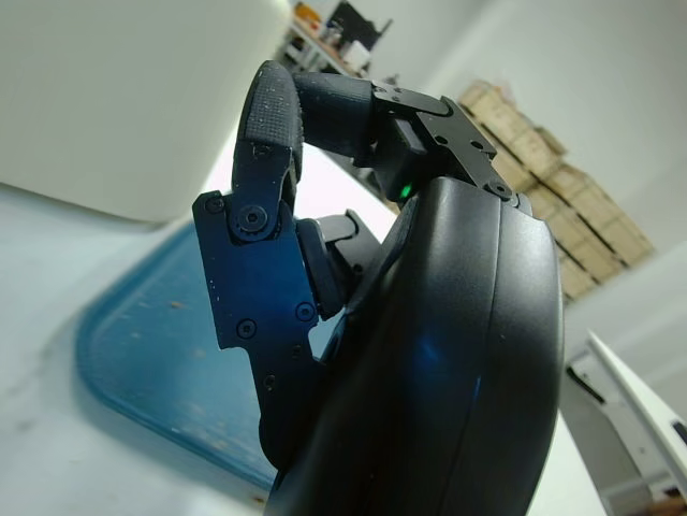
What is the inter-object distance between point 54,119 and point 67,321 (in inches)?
3.97

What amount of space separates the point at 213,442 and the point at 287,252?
13.9 cm

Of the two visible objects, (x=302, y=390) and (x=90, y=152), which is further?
(x=90, y=152)

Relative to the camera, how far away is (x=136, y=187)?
0.200 m

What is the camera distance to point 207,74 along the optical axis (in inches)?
6.57

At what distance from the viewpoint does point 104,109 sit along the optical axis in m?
0.164

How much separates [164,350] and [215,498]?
7.5cm

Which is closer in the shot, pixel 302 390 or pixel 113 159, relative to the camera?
pixel 302 390

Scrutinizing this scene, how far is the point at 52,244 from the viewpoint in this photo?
0.175m

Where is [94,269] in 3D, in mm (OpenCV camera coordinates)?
(-136, 9, 182)

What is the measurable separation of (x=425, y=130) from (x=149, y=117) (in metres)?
0.152

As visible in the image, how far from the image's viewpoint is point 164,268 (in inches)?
8.28

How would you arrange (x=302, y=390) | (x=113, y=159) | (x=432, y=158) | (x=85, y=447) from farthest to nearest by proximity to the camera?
(x=113, y=159) → (x=85, y=447) → (x=432, y=158) → (x=302, y=390)

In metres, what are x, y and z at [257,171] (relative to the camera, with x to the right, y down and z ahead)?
(-0.017, -0.018, 0.071)

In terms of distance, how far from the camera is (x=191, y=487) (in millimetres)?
144

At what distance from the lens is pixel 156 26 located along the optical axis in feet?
0.477

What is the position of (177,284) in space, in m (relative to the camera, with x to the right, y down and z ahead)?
(-0.101, 0.019, 0.208)

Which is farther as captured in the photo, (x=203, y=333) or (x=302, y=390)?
(x=203, y=333)

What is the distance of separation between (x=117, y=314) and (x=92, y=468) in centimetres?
7.2

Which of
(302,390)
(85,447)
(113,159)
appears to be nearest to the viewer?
(302,390)

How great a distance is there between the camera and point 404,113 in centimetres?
10.3

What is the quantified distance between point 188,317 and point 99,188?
0.306 ft

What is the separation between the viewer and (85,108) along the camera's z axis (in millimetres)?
161
